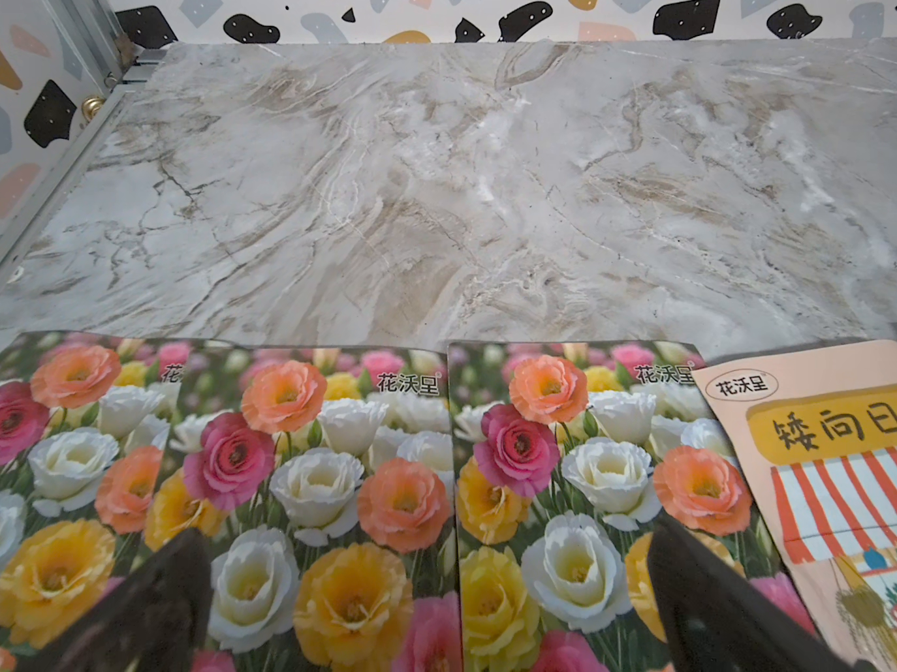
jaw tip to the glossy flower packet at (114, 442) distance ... 0.153 m
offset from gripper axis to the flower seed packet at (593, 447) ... right: 0.065 m; down: 0.042 m
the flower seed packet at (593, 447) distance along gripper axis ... 0.070 m
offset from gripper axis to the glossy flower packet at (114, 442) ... left: 0.129 m; down: 0.042 m
